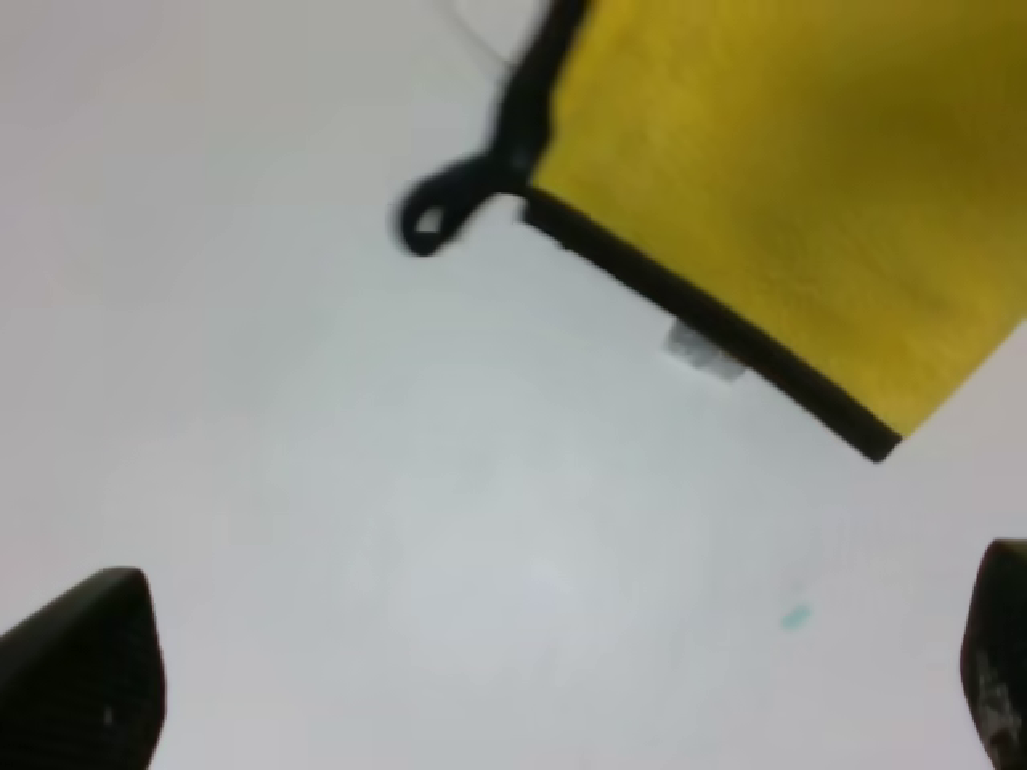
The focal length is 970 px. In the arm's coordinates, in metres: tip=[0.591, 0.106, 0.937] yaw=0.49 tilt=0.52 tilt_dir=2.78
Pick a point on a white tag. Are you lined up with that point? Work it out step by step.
White tag: pixel (702, 350)
Where the gripper would land: (748, 472)
Offset right in the image ≈ -0.015 m
Offset up in the image ≈ 0.038 m
Image right, in the arm's axes = (cos(yaw), sin(yaw)) = (cos(0.49), sin(0.49)) = (0.882, 0.471)
Image up, in the arm's axes = (-sin(yaw), cos(yaw)) = (-0.471, 0.882)
Move = offset right × image right + offset up × image up = -0.015 × (0.882, 0.471) + 0.038 × (-0.471, 0.882) = (-0.031, 0.026) m
Goal = tip + move = (0.591, 0.106) + (-0.031, 0.026) = (0.560, 0.132) m
Distance to move = √((-0.031)² + 0.026²) = 0.040 m
Lined up (within 0.02 m)? 0.040 ≥ 0.02, so no
